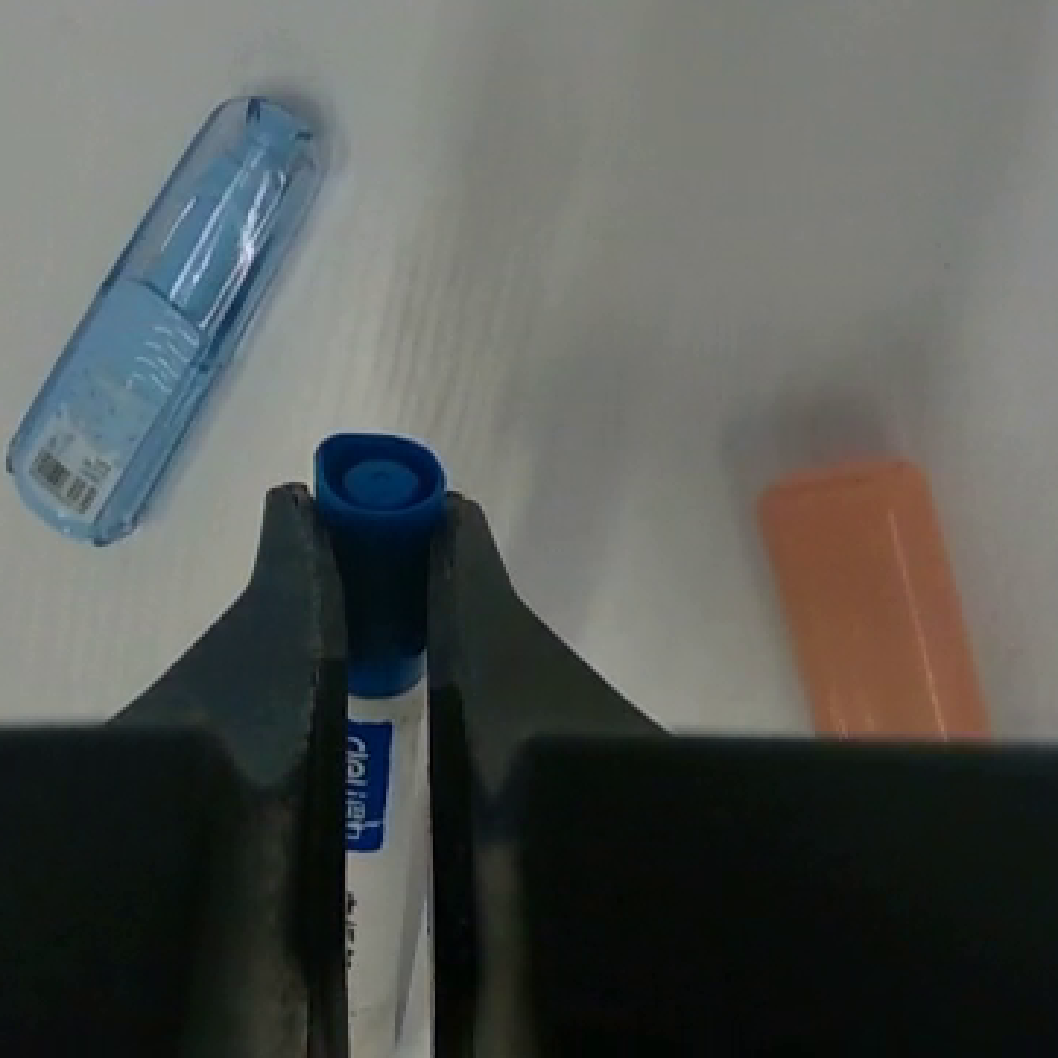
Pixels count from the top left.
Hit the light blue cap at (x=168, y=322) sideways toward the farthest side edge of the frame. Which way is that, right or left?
right
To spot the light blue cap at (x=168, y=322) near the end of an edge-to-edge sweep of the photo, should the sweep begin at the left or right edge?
right
